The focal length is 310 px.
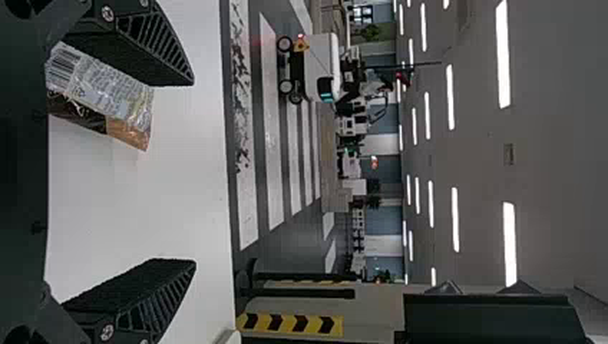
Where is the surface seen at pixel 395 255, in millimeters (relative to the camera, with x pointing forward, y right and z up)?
(12483, 3459, -3427)

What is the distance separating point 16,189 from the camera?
0.315 ft

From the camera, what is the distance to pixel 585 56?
7.845 feet

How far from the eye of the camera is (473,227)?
199.29 inches

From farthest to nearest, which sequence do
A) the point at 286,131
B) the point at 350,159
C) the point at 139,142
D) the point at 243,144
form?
1. the point at 350,159
2. the point at 286,131
3. the point at 243,144
4. the point at 139,142

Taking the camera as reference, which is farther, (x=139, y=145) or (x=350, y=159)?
(x=350, y=159)

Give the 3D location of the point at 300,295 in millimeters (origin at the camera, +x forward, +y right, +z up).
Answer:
(2247, -61, -908)

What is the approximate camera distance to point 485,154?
444.7cm

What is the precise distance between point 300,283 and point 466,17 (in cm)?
489.8

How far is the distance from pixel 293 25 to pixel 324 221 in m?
4.127

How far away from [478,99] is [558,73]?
2018mm

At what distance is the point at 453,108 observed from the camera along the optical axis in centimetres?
595.7

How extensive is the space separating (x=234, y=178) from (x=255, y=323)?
1096mm

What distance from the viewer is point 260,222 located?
9.717 ft

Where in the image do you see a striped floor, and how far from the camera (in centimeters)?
(270, 144), 335.8 centimeters

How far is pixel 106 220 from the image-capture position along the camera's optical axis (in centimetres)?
33.3

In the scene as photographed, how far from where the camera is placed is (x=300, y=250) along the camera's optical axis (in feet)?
14.931

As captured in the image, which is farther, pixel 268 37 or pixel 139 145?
pixel 268 37
